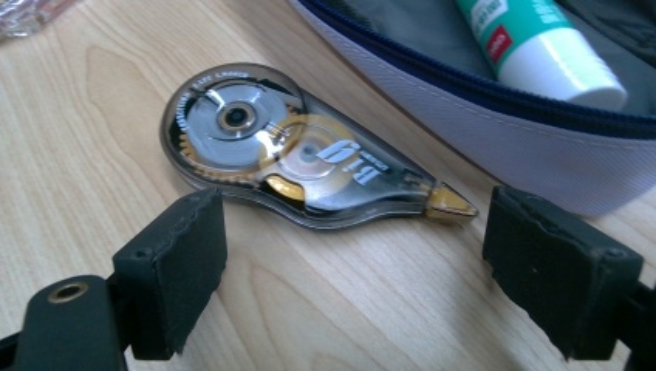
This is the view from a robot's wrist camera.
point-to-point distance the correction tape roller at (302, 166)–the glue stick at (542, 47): 8.0cm
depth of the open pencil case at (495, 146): 9.6cm
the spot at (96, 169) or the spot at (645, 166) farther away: The spot at (96, 169)
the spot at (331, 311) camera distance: 9.4cm
